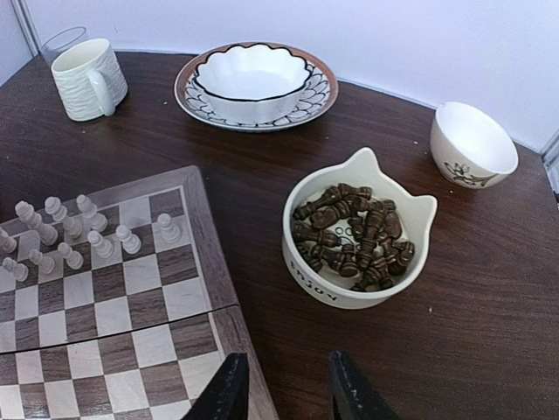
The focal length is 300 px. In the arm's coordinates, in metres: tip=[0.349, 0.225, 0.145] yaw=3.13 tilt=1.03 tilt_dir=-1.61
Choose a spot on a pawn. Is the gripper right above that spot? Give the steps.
Pawn: pixel (131, 241)
Spot straight below the gripper: (279, 379)
Error right in the image: about -0.120 m
Error up in the image: about 0.095 m
Image right, in the arm's axes = (cos(yaw), sin(yaw)) = (cos(3.13), sin(3.13)) = (-1.000, 0.012)
Image up, in the arm's axes = (-sin(yaw), cos(yaw)) = (-0.012, -1.000)
Move = error right * image right + error up * image up = -0.120 * (-1.000, 0.012) + 0.095 * (-0.012, -1.000) = (0.119, -0.096) m
New position = tip + move = (0.349, 0.225) + (0.119, -0.096) = (0.468, 0.129) m
Distance to move = sqrt(0.119^2 + (-0.096)^2) = 0.153 m
Lined up (within 0.02 m)? 0.153 >= 0.02, so no
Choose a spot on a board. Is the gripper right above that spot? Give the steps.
Board: pixel (138, 324)
Spot straight below the gripper: (279, 379)
Error right in the image: about -0.106 m
Error up in the image: about 0.032 m
Image right, in the arm's axes = (cos(yaw), sin(yaw)) = (cos(3.13), sin(3.13)) = (-1.000, 0.012)
Image up, in the arm's axes = (-sin(yaw), cos(yaw)) = (-0.012, -1.000)
Move = error right * image right + error up * image up = -0.106 * (-1.000, 0.012) + 0.032 * (-0.012, -1.000) = (0.106, -0.033) m
New position = tip + move = (0.349, 0.225) + (0.106, -0.033) = (0.455, 0.192) m
Distance to move = sqrt(0.106^2 + (-0.033)^2) = 0.111 m
Lined up (within 0.02 m)? 0.111 >= 0.02, so no
